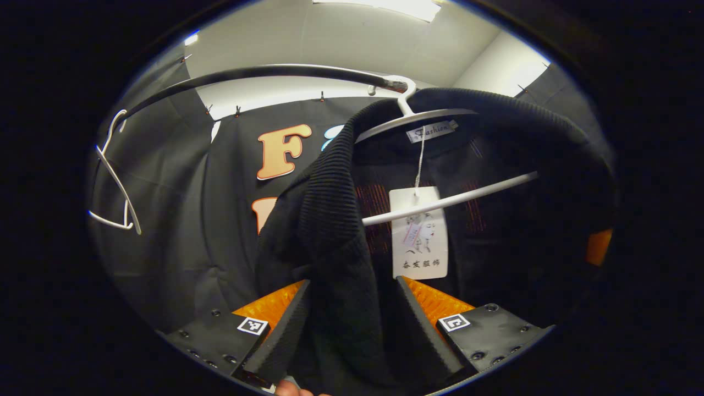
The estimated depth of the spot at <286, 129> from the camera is 82 centimeters.
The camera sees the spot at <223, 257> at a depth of 60 centimeters.
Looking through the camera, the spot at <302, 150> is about 79 centimeters away.
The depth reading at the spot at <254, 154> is 77 centimeters.
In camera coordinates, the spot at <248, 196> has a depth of 72 centimeters.
